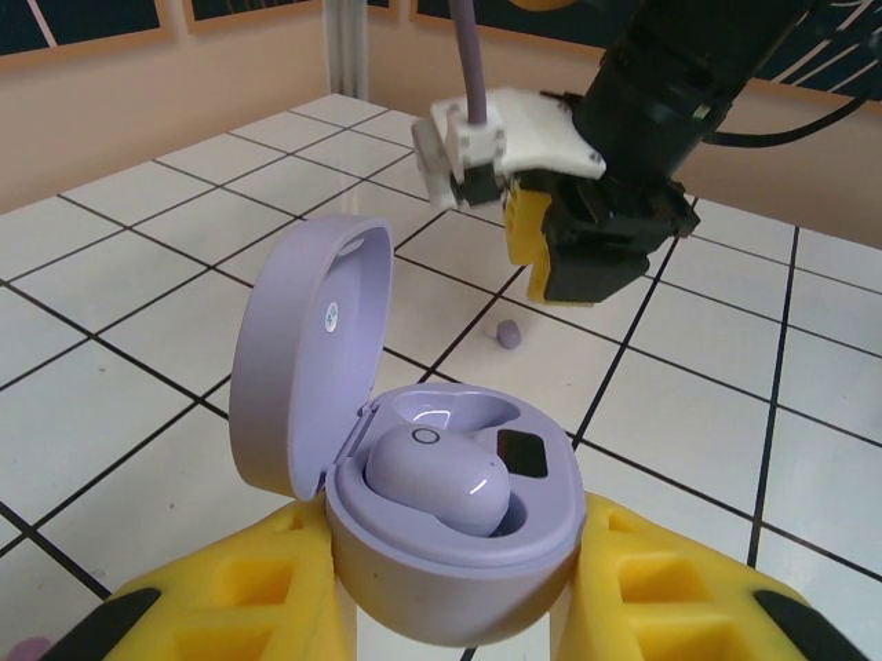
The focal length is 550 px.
Estimate the true distance between the seated lavender earbud at <430, 468> and the lavender charging case at <443, 585>.
0.015m.
So how far away from us is the lavender charging case at <443, 585> in this picture?
a. 0.067m
b. 0.202m
c. 0.117m
a
What is the length of the seated lavender earbud at <430, 468> at its widest or tallest, whichever is longer?
a. 0.021m
b. 0.072m
c. 0.039m
a
